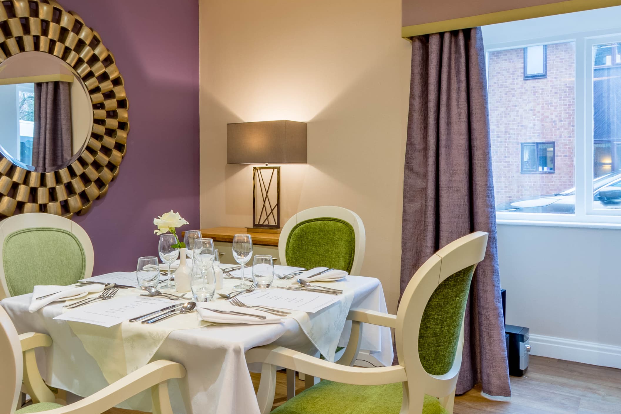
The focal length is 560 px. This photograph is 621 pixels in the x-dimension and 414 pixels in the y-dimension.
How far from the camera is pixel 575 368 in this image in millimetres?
3629

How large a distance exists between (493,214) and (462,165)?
1.06 ft

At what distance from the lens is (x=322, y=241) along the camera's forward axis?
112 inches

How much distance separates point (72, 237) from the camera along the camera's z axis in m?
2.54

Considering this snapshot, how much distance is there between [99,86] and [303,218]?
160cm

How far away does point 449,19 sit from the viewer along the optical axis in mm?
3232

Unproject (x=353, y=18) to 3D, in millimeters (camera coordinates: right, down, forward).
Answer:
(278, -1252, 3642)

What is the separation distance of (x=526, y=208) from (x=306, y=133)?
1.65 m

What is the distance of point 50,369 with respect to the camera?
1907 mm

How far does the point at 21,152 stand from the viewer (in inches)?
117

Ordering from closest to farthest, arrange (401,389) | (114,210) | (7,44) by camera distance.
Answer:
(401,389) < (7,44) < (114,210)

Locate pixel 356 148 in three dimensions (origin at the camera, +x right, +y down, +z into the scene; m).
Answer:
(0.30, -0.39, 3.71)

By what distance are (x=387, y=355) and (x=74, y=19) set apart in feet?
8.49

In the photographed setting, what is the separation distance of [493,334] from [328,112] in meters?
1.71

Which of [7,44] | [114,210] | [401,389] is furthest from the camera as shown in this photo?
[114,210]

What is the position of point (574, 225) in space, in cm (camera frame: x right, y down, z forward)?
(170, 11, 375)

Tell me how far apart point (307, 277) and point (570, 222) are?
2358 millimetres

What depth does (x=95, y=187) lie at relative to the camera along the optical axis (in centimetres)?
339

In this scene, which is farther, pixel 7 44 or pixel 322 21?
pixel 322 21

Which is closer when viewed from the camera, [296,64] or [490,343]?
[490,343]

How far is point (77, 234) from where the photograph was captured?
100 inches

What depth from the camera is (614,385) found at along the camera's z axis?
3352 millimetres

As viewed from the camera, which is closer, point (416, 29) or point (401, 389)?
point (401, 389)
